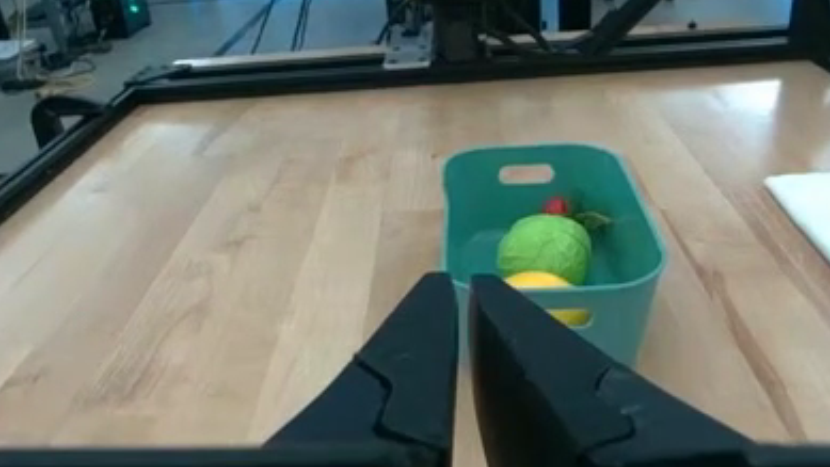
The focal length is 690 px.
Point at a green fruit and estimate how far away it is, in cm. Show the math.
Location: (547, 244)
Endpoints: (503, 242), (590, 253)
Size in pixels = sqrt((590 - 503)**2 + (253 - 242)**2) = 88 px
True size ~ 4.6 cm
Distance from the camera = focal length * true size / size in pixels = 690 * 4.6 / 88 = 36.1 cm
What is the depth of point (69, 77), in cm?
398.9
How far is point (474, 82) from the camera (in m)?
0.74
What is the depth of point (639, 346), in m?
0.32
